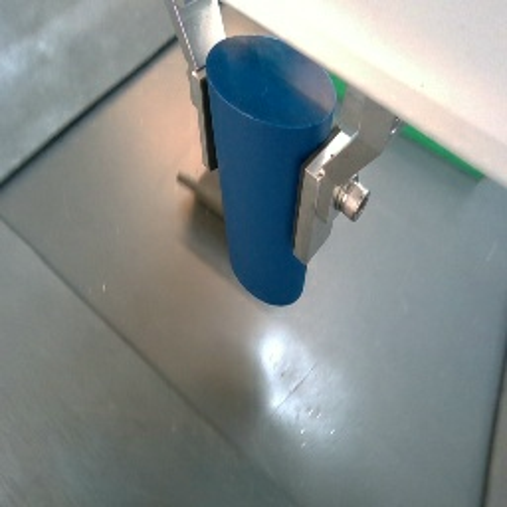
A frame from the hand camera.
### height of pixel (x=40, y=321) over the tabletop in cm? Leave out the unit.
4.1

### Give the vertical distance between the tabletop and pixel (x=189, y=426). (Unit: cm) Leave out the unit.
2.2

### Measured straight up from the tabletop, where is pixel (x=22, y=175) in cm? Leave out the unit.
0.0

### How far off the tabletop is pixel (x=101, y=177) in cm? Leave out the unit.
0.0

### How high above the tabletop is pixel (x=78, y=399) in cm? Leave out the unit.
5.4

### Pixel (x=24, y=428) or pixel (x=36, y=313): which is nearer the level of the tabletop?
pixel (x=36, y=313)

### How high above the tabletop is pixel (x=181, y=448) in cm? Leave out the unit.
3.4

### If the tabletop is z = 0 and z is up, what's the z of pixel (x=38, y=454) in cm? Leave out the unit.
7.7

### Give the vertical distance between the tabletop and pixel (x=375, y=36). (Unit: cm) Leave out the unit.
23.4

